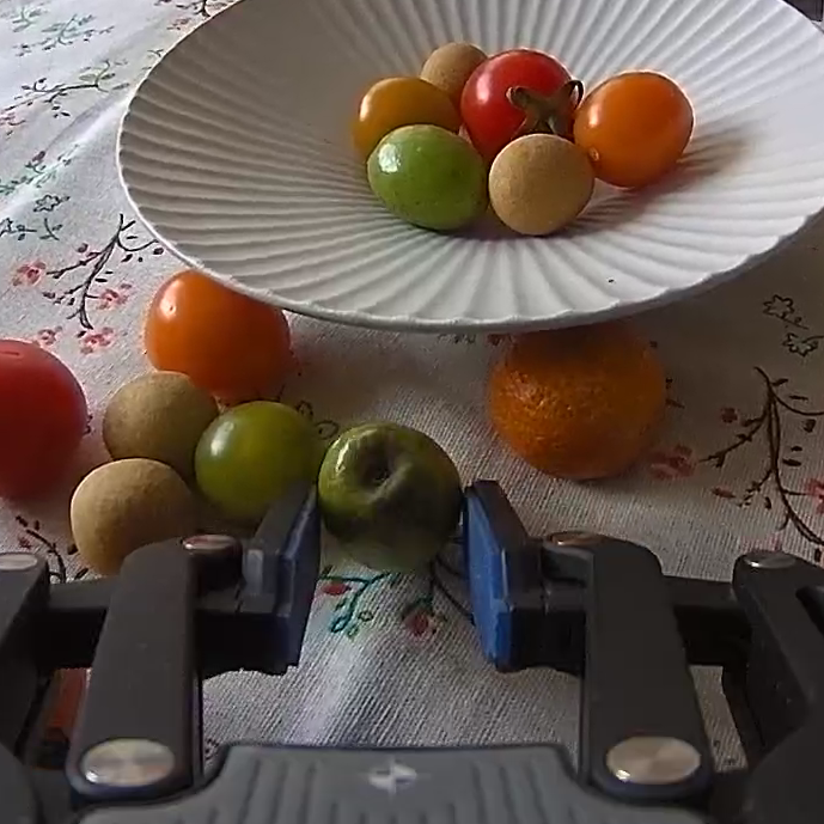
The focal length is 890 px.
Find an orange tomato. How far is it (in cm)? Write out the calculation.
Position in the image: (218, 335)
Edges: (147, 309), (286, 374)
Apparent size = sqrt((286 - 147)**2 + (374 - 309)**2) = 153 px
Physical size ~ 3.7 cm
Distance from the camera = focal length * physical size / apparent size = 890 * 3.7 / 153 = 21.5 cm
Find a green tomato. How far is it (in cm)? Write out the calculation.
Position in the image: (257, 458)
Edges: (202, 495), (310, 417)
Apparent size = sqrt((310 - 202)**2 + (495 - 417)**2) = 133 px
Physical size ~ 2.8 cm
Distance from the camera = focal length * physical size / apparent size = 890 * 2.8 / 133 = 18.7 cm
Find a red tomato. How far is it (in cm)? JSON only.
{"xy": [4, 415], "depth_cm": 18.7}
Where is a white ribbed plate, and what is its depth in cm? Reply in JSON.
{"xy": [254, 201], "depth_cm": 23.7}
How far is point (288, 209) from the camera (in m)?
0.237
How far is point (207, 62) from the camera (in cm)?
27.8
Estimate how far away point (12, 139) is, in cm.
33.1
